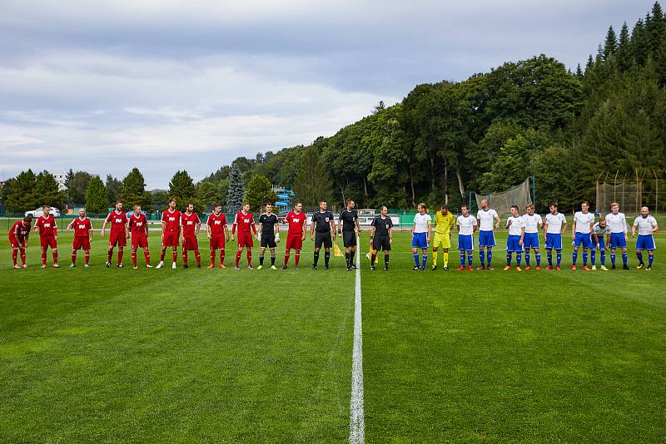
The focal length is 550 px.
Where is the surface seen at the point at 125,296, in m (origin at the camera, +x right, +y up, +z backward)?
(-4.22, -1.52, -11.18)

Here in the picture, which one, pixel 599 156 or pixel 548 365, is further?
pixel 599 156

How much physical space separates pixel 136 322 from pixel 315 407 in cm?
471

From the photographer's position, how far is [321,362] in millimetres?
6254

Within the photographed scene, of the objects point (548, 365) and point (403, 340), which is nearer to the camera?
point (548, 365)

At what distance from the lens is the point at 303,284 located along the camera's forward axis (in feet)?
41.9

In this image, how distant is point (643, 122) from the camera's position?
54125mm

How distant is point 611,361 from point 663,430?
2007 mm

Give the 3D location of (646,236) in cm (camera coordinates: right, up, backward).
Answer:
(917, -43, -1608)

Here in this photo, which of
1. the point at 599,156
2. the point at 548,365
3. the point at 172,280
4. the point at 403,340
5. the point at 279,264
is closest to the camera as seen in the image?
the point at 548,365

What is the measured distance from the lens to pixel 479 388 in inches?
209

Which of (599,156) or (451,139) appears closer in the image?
(599,156)

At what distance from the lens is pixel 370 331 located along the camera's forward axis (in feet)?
25.7

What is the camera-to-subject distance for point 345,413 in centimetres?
471

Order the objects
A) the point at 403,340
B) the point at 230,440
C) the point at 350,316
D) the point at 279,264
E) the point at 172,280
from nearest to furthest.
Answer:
the point at 230,440
the point at 403,340
the point at 350,316
the point at 172,280
the point at 279,264

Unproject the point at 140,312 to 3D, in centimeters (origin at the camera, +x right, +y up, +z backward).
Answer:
(-330, -155, -941)

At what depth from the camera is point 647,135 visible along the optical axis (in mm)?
53219

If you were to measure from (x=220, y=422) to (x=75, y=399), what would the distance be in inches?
61.3

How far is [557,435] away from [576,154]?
2224 inches

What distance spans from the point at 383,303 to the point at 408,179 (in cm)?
7050

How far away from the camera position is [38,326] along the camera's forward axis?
828 centimetres

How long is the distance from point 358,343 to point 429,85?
74359 mm

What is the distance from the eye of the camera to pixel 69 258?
20.3m
